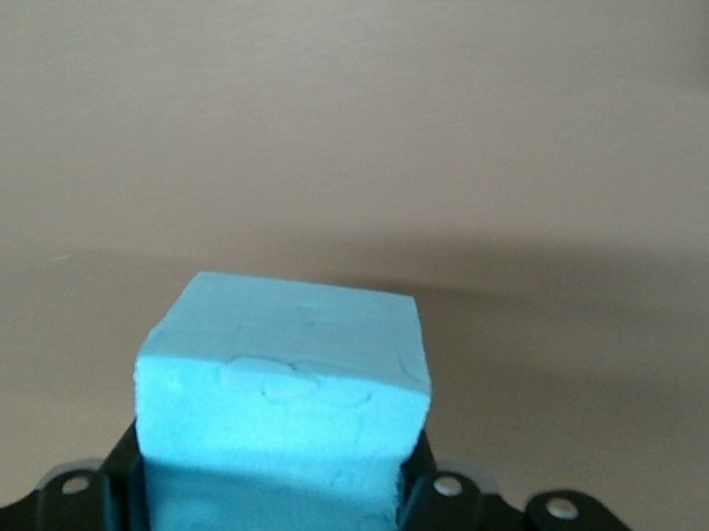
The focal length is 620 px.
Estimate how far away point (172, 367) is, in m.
0.125
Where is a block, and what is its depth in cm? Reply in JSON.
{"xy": [284, 392], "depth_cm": 12.4}
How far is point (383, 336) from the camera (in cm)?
15.1
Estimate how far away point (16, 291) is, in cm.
30.9
